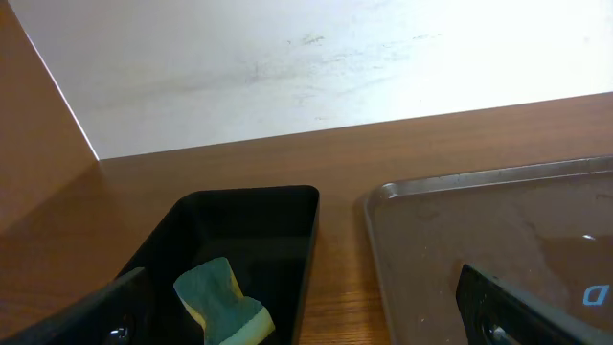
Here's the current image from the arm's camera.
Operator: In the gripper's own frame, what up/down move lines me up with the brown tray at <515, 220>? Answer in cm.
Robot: Down: 11.7 centimetres
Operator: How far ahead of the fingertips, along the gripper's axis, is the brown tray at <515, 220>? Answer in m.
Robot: Around 0.201 metres
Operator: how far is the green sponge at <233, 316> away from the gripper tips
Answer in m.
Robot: Around 0.185 metres
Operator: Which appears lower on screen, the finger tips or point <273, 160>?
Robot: The finger tips
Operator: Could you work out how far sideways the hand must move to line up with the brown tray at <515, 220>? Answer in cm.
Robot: Right: 22.1 centimetres
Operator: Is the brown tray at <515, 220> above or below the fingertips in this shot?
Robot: Above
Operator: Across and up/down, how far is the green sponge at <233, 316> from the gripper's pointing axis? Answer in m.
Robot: Left: 0.059 metres and down: 0.142 metres
